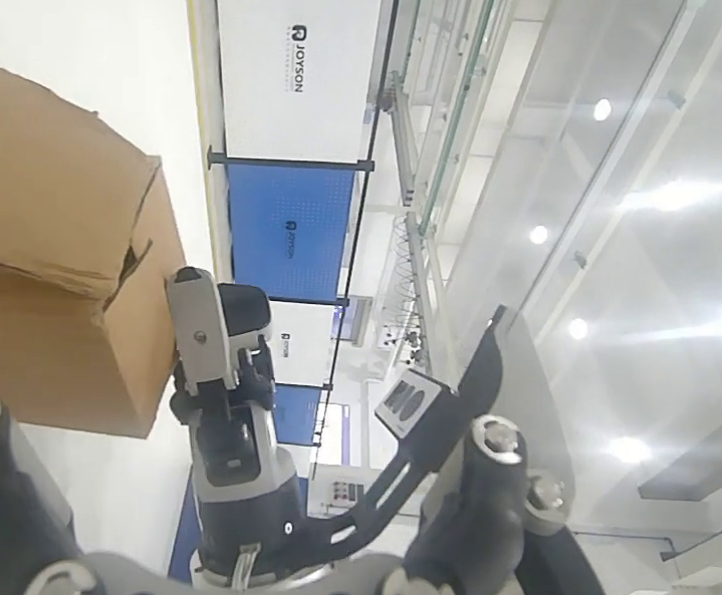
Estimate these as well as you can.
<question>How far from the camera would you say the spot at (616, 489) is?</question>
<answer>646.4 centimetres</answer>
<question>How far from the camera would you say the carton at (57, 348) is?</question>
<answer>13.3 centimetres</answer>
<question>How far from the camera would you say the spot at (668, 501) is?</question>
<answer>618.9 centimetres</answer>
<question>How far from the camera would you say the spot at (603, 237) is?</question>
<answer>557.8 centimetres</answer>
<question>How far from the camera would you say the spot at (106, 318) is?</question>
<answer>12.9 centimetres</answer>
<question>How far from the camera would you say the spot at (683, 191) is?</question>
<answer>503.0 centimetres</answer>
